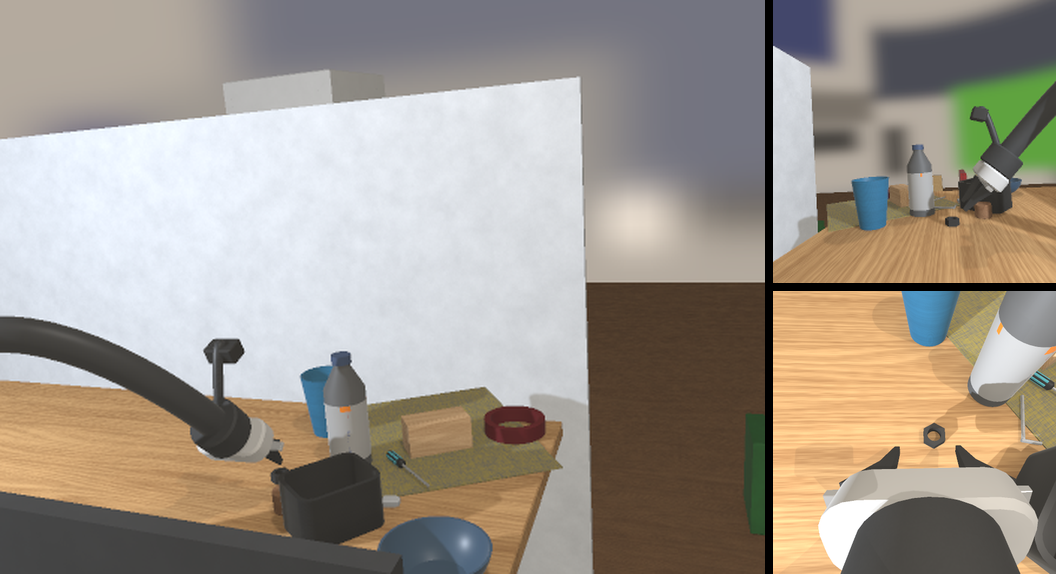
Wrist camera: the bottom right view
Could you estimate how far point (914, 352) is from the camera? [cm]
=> Roughly 26.2 cm.
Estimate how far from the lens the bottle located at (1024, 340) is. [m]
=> It's about 0.129 m away.
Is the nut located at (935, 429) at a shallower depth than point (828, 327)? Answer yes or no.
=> yes
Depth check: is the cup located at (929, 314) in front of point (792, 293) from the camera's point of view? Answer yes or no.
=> yes
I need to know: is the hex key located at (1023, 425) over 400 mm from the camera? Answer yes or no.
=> no
